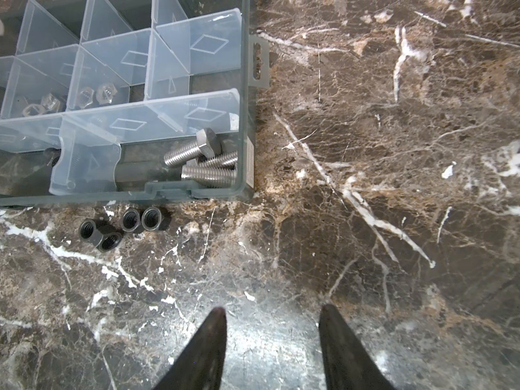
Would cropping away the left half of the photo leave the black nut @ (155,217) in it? No
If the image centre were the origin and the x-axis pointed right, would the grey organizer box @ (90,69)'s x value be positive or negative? Negative
